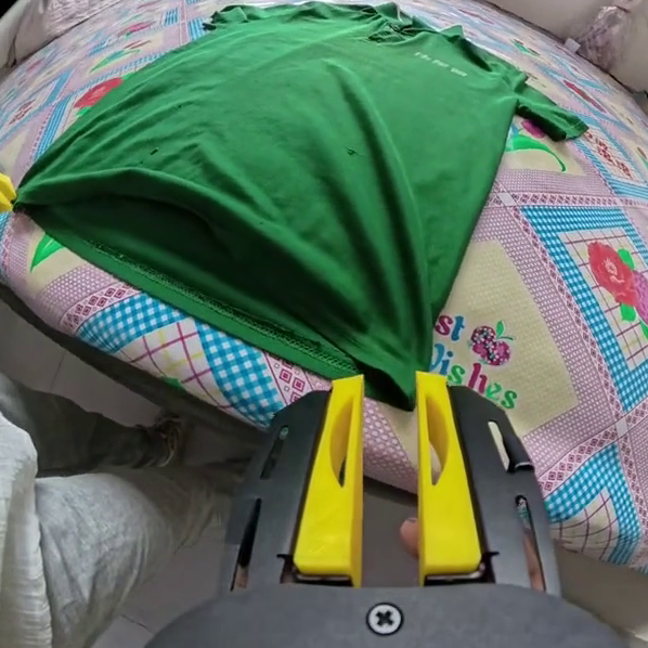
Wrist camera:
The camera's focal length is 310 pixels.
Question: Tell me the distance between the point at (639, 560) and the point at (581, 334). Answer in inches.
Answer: Looks like 14.4 inches.

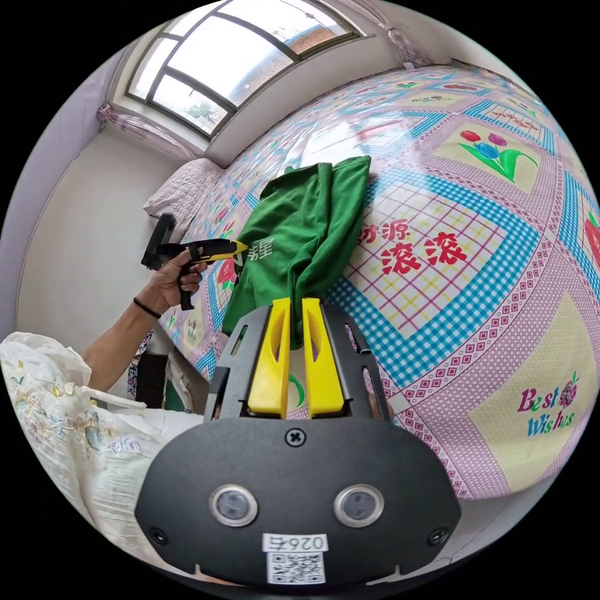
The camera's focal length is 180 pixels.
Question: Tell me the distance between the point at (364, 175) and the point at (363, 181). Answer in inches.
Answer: Looks like 0.9 inches.

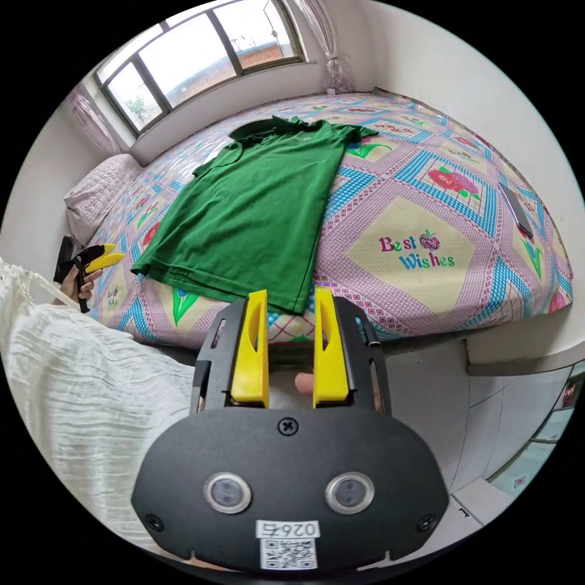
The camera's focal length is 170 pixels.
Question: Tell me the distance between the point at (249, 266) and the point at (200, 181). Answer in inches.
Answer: Looks like 19.1 inches.

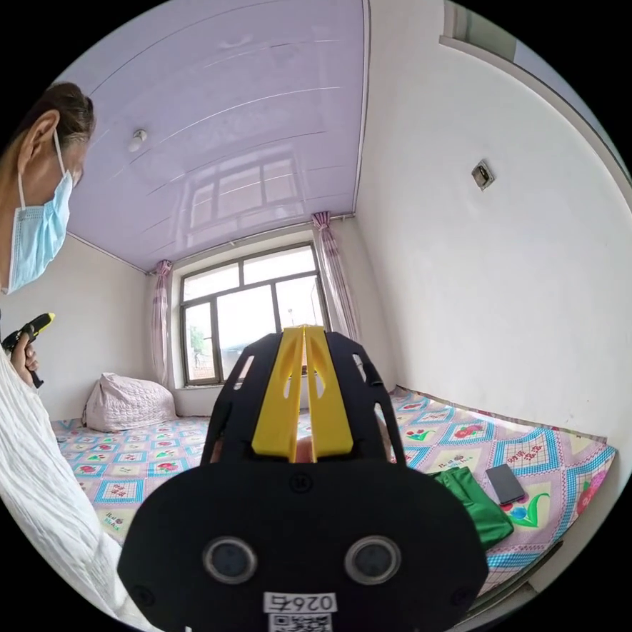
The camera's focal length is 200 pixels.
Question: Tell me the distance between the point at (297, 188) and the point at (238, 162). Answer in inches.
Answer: Looks like 34.3 inches.

